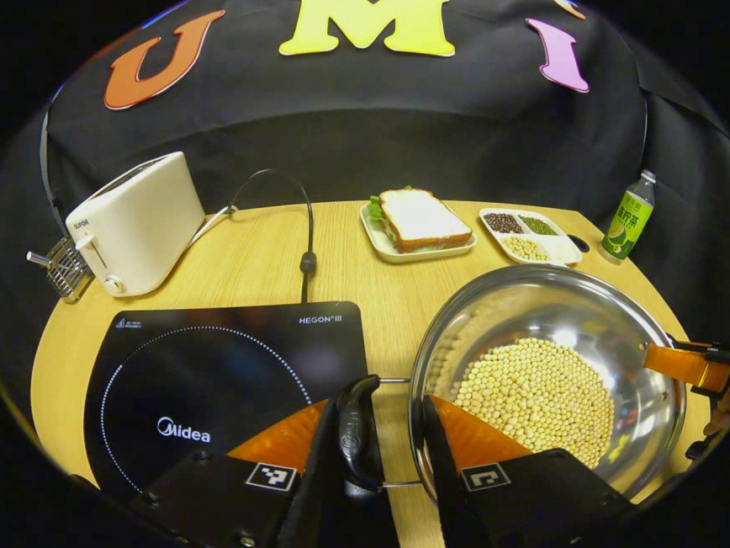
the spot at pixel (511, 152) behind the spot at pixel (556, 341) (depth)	28 centimetres
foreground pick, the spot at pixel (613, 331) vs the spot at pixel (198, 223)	the spot at pixel (613, 331)
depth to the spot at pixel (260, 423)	14 centimetres
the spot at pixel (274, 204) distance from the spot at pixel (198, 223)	18 centimetres
